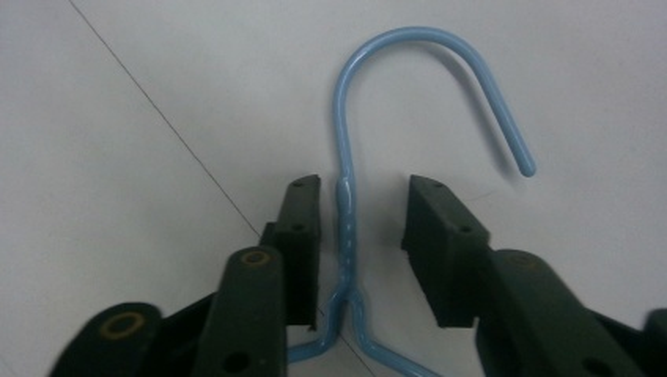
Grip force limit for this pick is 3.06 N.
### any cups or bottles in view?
No, none visible

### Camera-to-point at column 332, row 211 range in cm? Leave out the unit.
11.1

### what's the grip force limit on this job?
3.06 N

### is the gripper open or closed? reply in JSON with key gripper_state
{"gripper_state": "open"}

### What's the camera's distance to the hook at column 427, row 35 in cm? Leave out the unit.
10.6

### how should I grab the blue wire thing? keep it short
Pinch the straight neck gently, don't bend it

